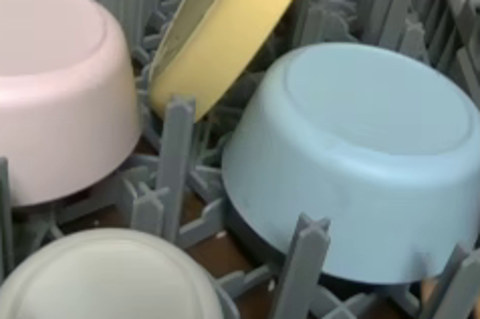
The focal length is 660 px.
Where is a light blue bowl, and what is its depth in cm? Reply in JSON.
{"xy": [355, 148], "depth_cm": 24.1}
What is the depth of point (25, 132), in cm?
24.2
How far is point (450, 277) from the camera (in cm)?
21.4
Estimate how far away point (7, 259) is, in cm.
22.8
